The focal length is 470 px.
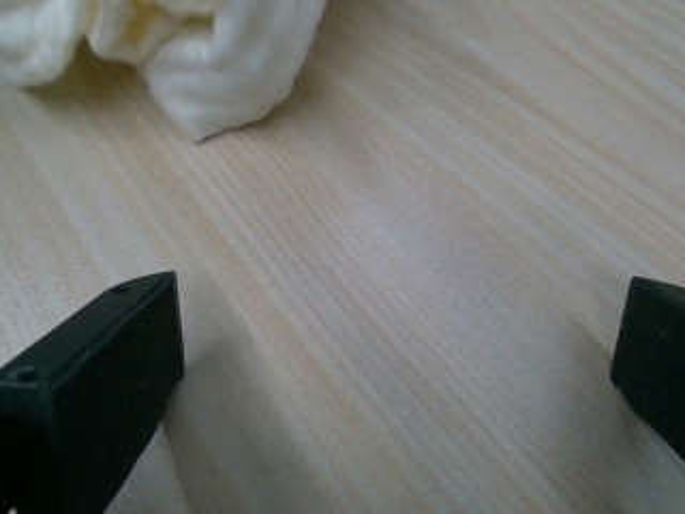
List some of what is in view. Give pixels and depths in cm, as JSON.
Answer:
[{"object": "cloth", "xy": [208, 65], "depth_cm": 11.6}]

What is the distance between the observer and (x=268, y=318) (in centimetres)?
10.5

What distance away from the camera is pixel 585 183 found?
120 mm

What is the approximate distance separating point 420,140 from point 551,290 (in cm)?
5.2

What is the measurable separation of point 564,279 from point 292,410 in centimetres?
6.8

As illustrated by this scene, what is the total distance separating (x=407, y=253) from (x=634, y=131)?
0.250ft

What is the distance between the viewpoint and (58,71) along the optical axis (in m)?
0.12

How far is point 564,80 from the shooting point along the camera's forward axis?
13.7 cm

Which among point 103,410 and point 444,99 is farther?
point 444,99

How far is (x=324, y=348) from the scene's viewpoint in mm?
101

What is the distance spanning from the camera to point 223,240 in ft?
0.37

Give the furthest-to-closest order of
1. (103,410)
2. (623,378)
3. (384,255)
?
(384,255) → (623,378) → (103,410)

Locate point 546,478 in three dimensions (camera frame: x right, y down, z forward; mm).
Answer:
(39, 43, 88)

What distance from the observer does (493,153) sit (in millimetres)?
125

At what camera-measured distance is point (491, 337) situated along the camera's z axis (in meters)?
0.10

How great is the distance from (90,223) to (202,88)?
0.04 meters

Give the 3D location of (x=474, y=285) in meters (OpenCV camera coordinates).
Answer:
(0.030, 0.007, 0.107)

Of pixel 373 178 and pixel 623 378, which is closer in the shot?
pixel 623 378
